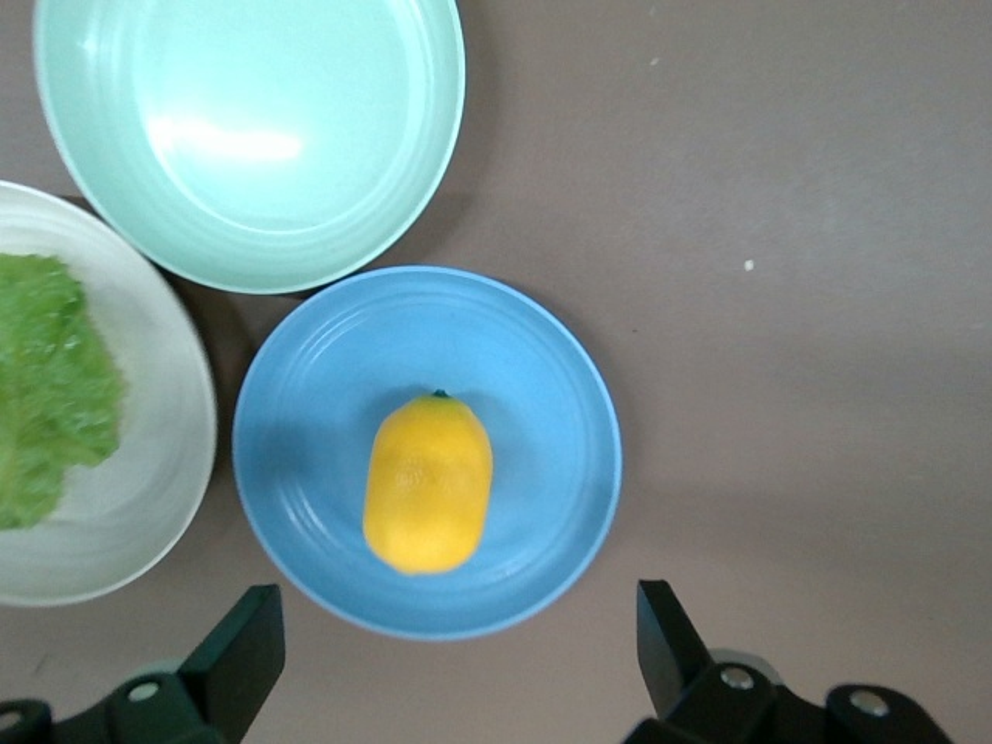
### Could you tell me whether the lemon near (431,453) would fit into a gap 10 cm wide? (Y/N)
Y

